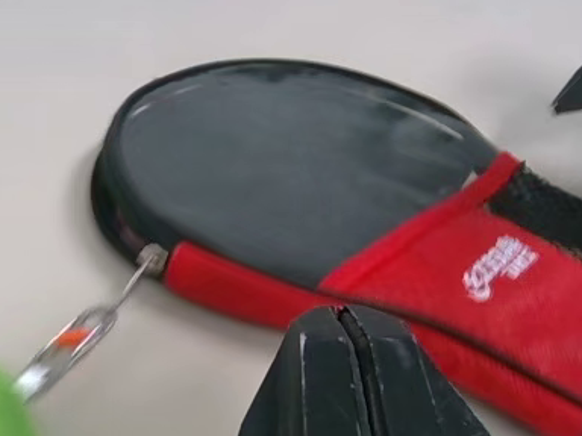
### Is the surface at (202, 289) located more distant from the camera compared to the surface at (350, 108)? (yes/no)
No.

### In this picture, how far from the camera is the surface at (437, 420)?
6.4 cm.

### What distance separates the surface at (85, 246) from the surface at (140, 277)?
3.2 cm.

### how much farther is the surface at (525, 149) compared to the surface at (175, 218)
8.6 cm.

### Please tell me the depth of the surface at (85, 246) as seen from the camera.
23.8 cm.

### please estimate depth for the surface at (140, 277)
22.2 cm.

